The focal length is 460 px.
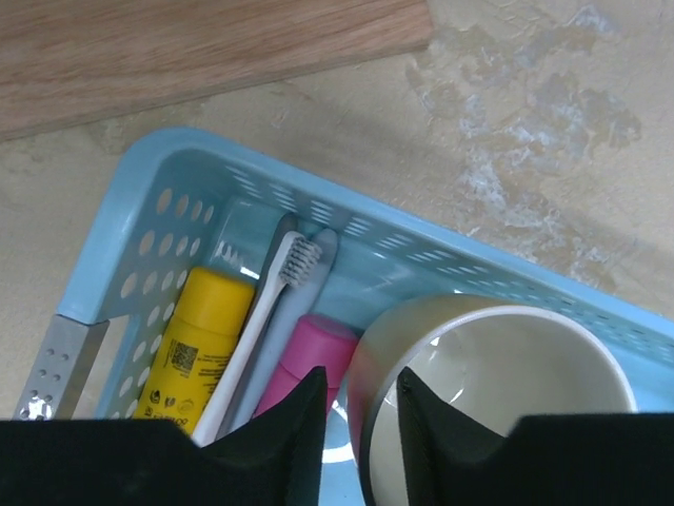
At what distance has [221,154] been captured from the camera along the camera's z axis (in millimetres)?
138

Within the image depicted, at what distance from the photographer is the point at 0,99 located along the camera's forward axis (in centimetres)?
20.5

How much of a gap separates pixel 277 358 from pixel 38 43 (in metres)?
0.171

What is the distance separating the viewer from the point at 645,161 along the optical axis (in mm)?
228

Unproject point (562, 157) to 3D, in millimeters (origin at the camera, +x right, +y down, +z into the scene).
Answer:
(116, -49, 226)

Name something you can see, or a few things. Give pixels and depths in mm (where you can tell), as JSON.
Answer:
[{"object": "yellow mug", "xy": [504, 368]}, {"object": "blue basket", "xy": [141, 200], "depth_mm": 137}, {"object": "yellow tube", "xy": [191, 348], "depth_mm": 189}]

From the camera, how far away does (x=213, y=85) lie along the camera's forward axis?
210mm

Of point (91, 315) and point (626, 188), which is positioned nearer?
point (91, 315)

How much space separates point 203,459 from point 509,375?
15.3cm

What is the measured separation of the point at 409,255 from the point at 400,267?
23mm

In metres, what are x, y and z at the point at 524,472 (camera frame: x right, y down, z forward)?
(0.018, 0.021, 0.041)

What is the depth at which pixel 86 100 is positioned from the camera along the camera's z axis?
0.677ft

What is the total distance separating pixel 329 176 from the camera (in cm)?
22.2

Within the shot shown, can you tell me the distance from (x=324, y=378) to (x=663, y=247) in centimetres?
20.5

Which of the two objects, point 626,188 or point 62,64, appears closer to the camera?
point 62,64

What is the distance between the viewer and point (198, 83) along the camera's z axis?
0.208 meters

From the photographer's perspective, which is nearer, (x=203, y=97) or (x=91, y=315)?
(x=91, y=315)

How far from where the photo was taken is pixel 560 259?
0.742ft
